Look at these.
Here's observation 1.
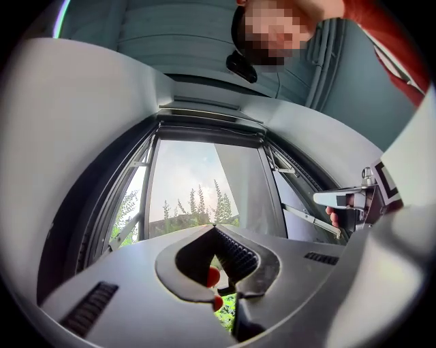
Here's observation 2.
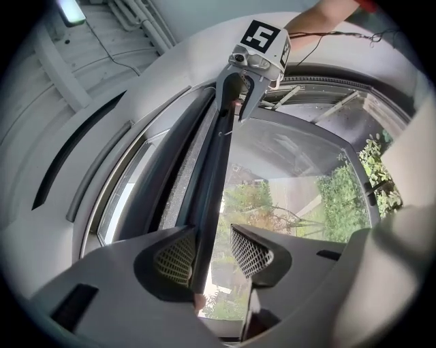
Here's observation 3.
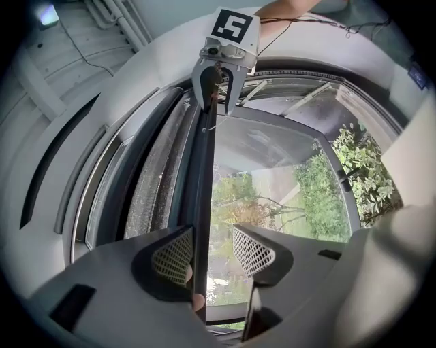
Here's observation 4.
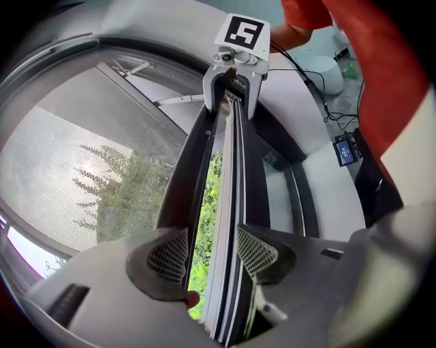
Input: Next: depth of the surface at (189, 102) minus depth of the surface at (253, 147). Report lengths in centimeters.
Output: ~17.5 cm
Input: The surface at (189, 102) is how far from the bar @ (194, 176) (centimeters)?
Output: ~47.5 cm
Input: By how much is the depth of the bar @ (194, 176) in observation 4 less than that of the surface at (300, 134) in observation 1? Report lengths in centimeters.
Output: 33.9 cm
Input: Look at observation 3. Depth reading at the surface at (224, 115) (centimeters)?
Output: ~43.5 cm
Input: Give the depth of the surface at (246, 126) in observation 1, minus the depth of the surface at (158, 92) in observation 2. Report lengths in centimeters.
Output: 19.2 cm
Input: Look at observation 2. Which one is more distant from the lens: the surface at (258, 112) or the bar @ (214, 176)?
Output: The surface at (258, 112)
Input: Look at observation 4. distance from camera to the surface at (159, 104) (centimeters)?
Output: ~41.8 cm
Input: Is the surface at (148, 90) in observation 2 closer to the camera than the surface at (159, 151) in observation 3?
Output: No
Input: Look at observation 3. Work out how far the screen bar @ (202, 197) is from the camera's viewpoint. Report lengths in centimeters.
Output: ~10.9 cm
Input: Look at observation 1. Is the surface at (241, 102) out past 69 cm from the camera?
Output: Yes
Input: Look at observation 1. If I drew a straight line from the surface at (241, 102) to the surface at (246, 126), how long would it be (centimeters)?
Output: ~71.8 cm
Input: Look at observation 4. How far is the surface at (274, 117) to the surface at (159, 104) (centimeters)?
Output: ~59.5 cm
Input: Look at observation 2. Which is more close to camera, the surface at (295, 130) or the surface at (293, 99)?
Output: The surface at (293, 99)
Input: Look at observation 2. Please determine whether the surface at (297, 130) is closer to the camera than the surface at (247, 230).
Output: No
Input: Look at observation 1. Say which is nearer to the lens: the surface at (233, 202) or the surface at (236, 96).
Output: The surface at (233, 202)
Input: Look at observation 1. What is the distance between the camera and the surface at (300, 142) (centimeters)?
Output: ~45.6 cm
